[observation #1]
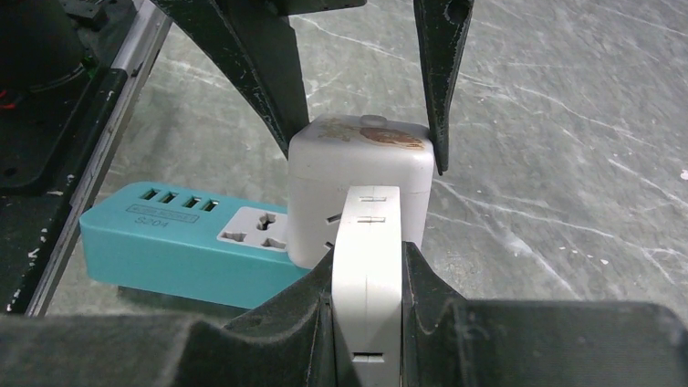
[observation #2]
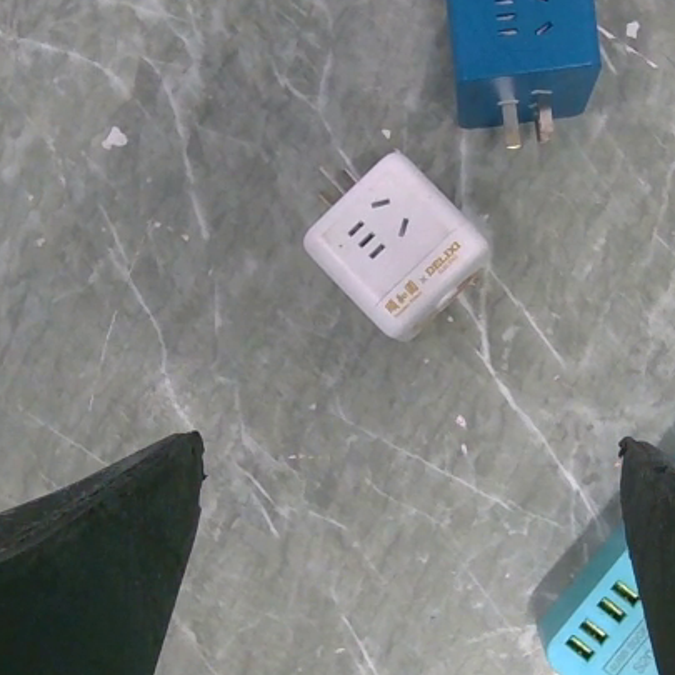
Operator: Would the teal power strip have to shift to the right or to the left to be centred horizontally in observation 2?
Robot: Left.
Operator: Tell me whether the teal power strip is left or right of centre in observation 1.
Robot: Left.
